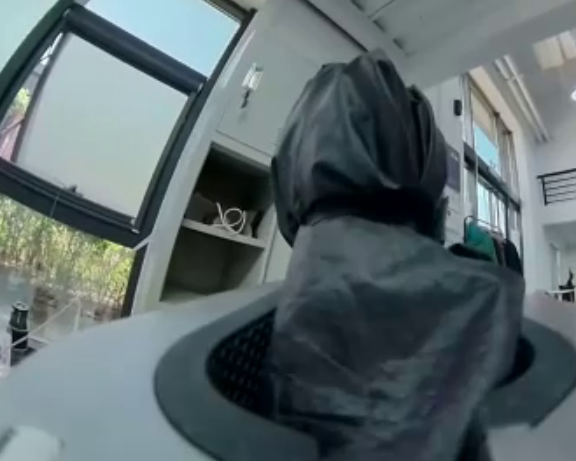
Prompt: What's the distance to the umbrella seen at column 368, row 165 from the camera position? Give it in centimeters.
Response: Maybe 8.5 cm.

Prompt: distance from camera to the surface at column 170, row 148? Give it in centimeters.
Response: 133.9 cm or so.

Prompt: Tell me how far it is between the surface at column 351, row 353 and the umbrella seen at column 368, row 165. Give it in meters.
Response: Roughly 0.061 m in a straight line.

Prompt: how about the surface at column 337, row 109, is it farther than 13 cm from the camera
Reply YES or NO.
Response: NO

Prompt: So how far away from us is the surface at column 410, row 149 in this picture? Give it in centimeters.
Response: Estimated at 8.5 cm.

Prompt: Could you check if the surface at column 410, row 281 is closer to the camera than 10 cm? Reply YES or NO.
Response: YES

